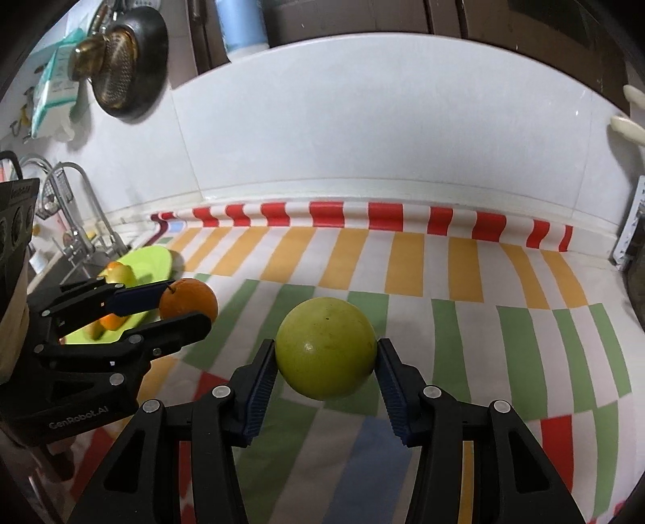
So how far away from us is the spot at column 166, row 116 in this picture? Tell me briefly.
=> The spot at column 166, row 116 has a depth from the camera of 27.3 centimeters.
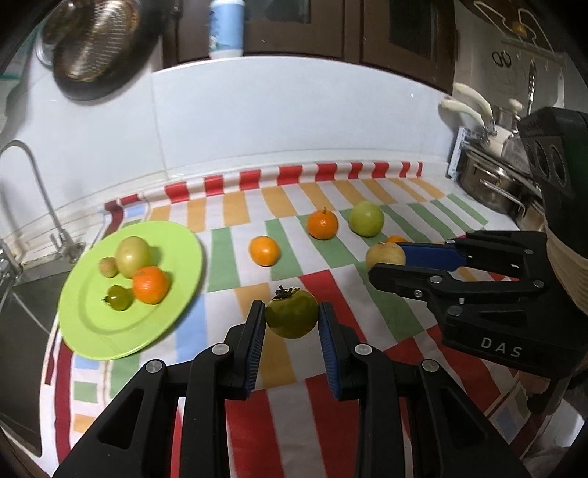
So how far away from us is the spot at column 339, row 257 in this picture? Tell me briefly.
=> The spot at column 339, row 257 has a depth from the camera of 27.0 centimeters.
